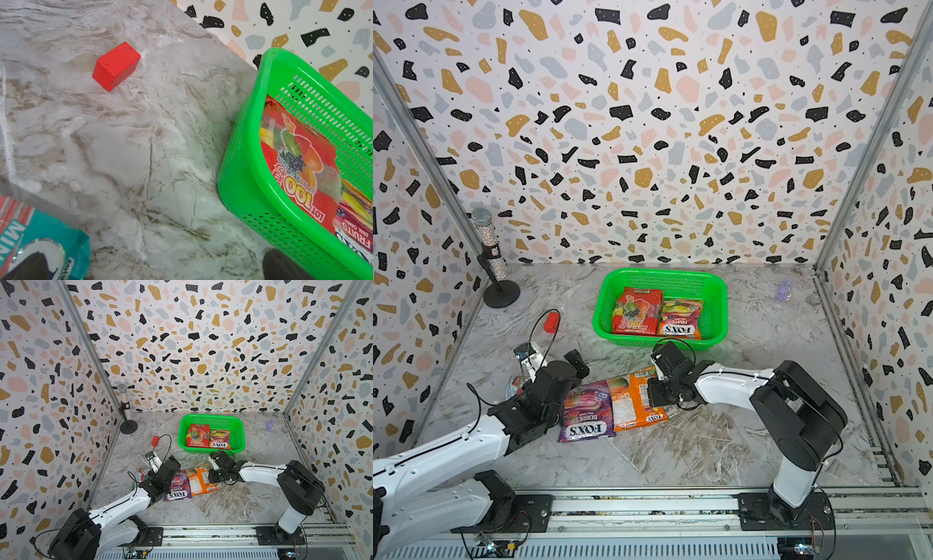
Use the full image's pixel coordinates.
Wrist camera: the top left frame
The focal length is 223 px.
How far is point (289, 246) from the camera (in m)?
0.24
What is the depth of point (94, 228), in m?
0.20
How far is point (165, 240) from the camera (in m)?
0.22
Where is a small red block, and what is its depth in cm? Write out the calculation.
Pixel: (116, 66)
Edges: (97, 81), (134, 49)
Apparent span = √((134 - 97)² + (81 - 49)²) = 49 px
True span ≈ 6.2 cm
Depth = focal length × true span / apparent span = 223 × 6.2 / 49 = 28.2 cm
